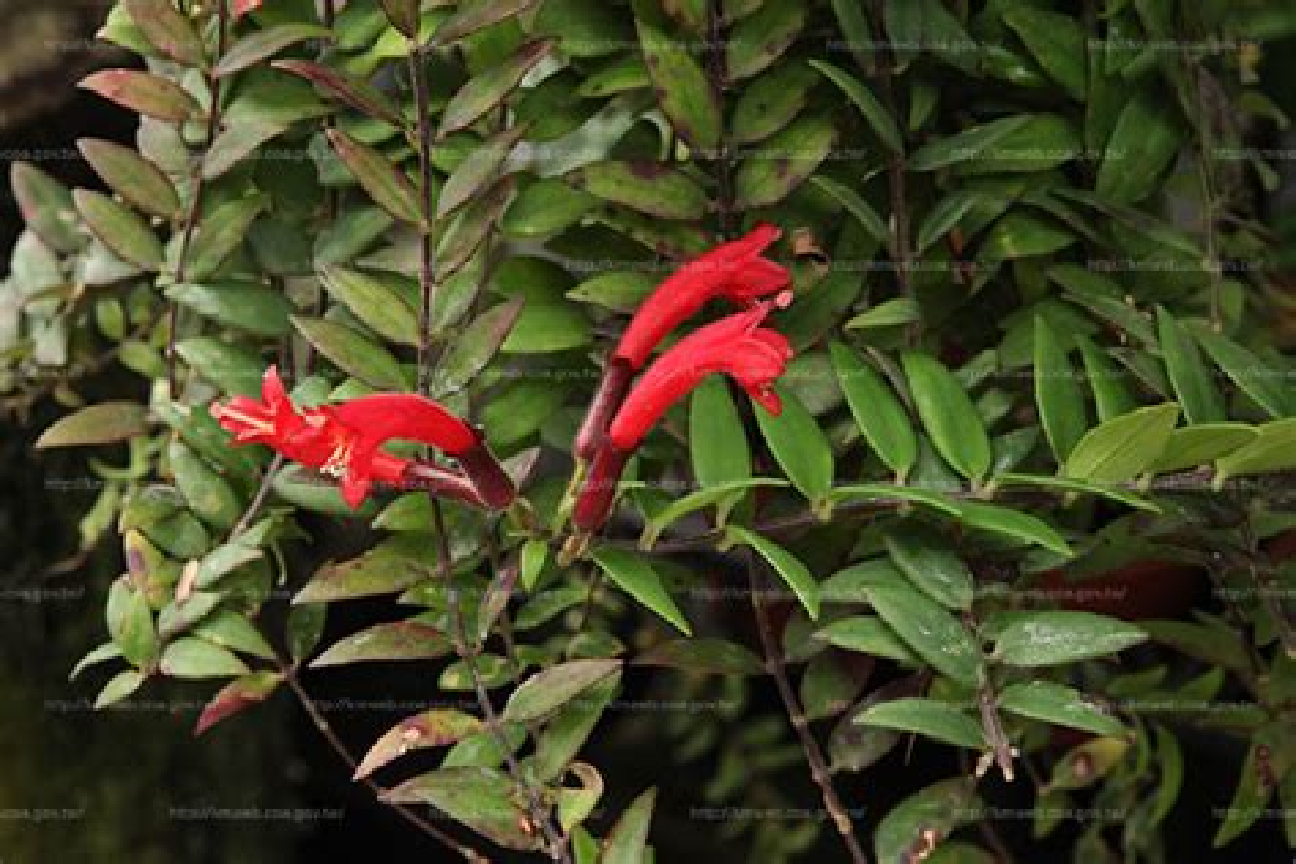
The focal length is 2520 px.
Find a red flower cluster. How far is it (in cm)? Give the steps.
Position in the image: (605, 416)
Opposite edges: (239, 438), (780, 334)
Apparent span = √((780 − 239)² + (438 − 334)²) = 551 px
Real span ≈ 10.9 cm
Depth = focal length × real span / apparent span = 2520 × 10.9 / 551 = 49.9 cm
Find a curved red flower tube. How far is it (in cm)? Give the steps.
Position in the image: (365, 441)
Opposite edges: (211, 408), (512, 485)
Apparent span = √((512 − 211)² + (485 − 408)²) = 311 px
Real span ≈ 5.9 cm
Depth = focal length × real span / apparent span = 2520 × 5.9 / 311 = 47.8 cm
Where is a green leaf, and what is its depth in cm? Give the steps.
Position in the image: (1075, 488)
Opposite edges: (996, 477), (1160, 509)
Apparent span = √((1160 − 996)² + (509 − 477)²) = 167 px
Real span ≈ 3.3 cm
Depth = focal length × real span / apparent span = 2520 × 3.3 / 167 = 49.8 cm
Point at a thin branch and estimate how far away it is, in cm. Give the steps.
Position in the image: (952, 496)
Opposite edges: (613, 545), (1291, 474)
Apparent span = √((1291 − 613)² + (545 − 474)²) = 682 px
Real span ≈ 14.0 cm
Depth = focal length × real span / apparent span = 2520 × 14.0 / 682 = 51.7 cm
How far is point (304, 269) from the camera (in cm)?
58.8
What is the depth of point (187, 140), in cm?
59.0
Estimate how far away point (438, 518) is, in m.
0.534
